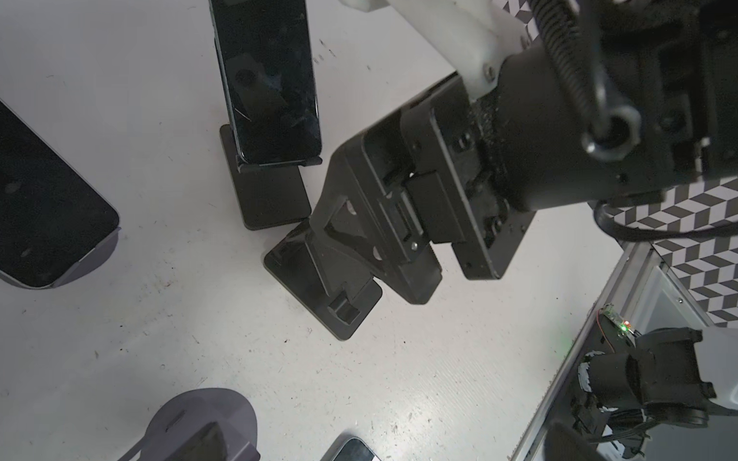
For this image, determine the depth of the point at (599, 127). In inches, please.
3.4 inches
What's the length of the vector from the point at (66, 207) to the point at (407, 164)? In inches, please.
9.9 inches
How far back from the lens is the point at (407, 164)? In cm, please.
12.3 centimeters
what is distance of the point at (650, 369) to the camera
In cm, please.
34.4 centimeters
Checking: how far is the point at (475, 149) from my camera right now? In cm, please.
11.9 centimeters
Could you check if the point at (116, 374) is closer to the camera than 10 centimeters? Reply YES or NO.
NO
